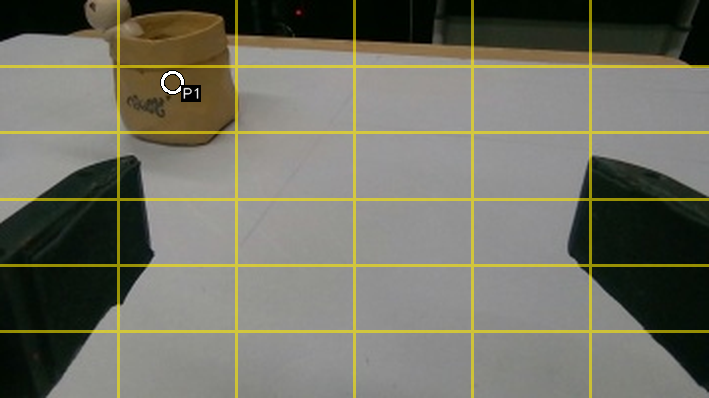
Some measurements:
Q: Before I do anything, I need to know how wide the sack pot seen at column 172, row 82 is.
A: roughly 77 mm
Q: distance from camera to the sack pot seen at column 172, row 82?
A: roughly 276 mm
